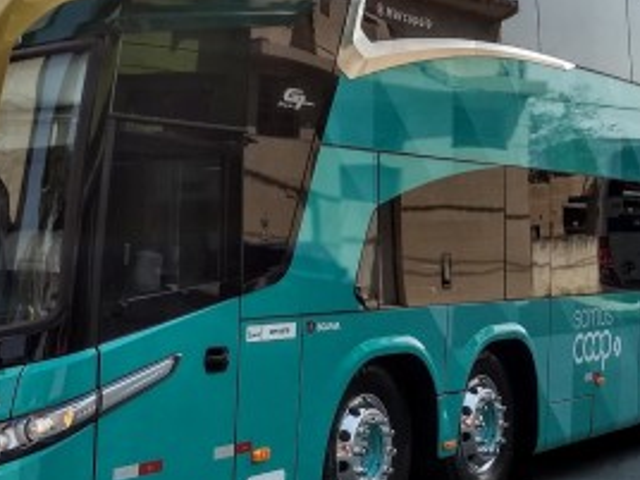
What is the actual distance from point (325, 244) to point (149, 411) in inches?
63.7

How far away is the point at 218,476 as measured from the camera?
5.72m

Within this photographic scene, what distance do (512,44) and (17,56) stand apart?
408 cm

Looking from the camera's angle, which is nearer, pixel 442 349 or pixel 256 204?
pixel 256 204

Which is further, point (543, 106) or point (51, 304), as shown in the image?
point (543, 106)

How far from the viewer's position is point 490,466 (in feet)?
27.1

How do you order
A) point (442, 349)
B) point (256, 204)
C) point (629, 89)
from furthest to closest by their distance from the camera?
point (629, 89)
point (442, 349)
point (256, 204)

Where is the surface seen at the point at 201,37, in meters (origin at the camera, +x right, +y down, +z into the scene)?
(-0.56, -0.96, 5.67)

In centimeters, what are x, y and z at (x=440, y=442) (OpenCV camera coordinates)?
(74, 125, 758)

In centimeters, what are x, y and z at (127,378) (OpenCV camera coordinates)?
(-83, 60, 518)

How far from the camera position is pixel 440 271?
7555 mm

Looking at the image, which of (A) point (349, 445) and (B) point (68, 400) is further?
(A) point (349, 445)

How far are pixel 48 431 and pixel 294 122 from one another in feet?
7.08

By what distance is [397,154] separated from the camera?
7.09m

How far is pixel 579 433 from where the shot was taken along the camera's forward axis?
9.25 m

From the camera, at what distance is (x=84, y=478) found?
500cm

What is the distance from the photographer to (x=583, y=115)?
9.22 metres

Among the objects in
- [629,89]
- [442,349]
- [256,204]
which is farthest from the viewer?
[629,89]

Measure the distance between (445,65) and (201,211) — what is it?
96.9 inches

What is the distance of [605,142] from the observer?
957 cm

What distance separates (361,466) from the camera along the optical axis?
698 centimetres

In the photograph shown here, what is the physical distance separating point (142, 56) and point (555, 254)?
445cm

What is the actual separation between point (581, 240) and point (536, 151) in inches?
40.5
